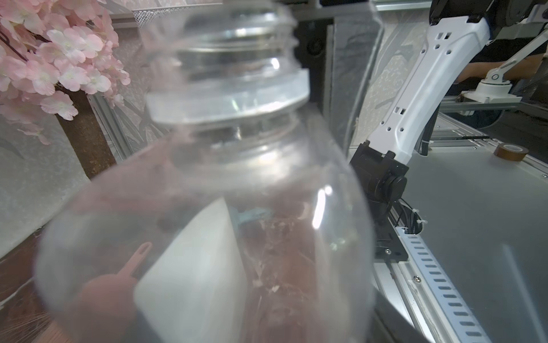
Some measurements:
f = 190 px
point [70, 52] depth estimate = 28.1 centimetres
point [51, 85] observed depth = 27.0 centimetres
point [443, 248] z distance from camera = 35.1 centimetres
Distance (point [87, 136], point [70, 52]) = 14.0 centimetres
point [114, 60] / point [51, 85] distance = 10.9 centimetres
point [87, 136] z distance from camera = 36.0 centimetres
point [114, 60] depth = 34.5 centimetres
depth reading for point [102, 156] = 38.8 centimetres
